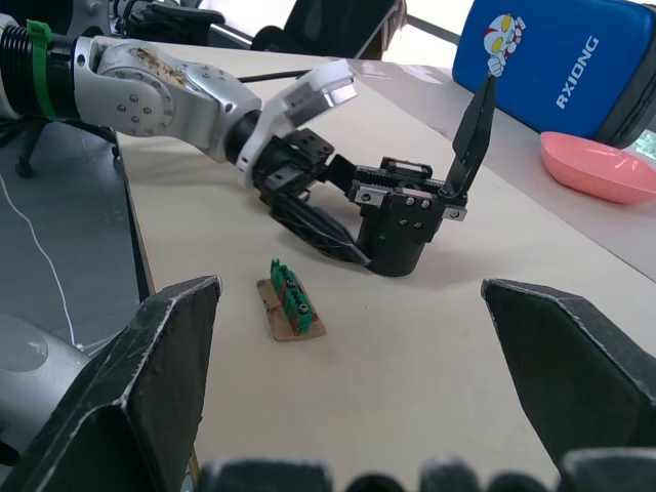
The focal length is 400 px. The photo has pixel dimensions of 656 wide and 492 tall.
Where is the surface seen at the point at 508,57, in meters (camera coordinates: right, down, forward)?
(0.288, -0.321, 0.674)

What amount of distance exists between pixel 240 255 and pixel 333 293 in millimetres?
69

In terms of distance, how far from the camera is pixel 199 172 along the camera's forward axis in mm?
339

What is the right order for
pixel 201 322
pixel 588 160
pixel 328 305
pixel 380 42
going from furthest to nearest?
pixel 380 42
pixel 588 160
pixel 328 305
pixel 201 322

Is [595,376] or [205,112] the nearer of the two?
[595,376]

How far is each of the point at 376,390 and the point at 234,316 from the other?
3.56 inches

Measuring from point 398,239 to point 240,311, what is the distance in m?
0.11

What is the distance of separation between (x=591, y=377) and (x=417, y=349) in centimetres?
18.0

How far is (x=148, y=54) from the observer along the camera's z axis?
0.28 m

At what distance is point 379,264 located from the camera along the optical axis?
28.2 cm

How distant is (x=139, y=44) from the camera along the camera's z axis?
11.11 inches

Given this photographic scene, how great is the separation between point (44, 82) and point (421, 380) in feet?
1.01

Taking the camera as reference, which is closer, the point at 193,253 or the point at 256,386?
the point at 256,386

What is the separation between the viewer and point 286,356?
21.9cm

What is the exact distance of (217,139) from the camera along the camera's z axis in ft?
1.00

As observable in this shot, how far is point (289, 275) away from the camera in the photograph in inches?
9.68

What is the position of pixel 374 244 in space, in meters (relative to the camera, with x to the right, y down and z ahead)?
(0.025, -0.002, 0.274)

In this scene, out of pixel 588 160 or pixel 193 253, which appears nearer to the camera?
pixel 193 253

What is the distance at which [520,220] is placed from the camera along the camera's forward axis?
39.5 centimetres

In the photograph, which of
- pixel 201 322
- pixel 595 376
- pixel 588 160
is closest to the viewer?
pixel 595 376

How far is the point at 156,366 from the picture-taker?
0.210 feet

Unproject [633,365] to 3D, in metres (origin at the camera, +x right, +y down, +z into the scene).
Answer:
(0.045, 0.018, 0.061)

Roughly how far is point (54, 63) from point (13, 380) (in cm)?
24.3
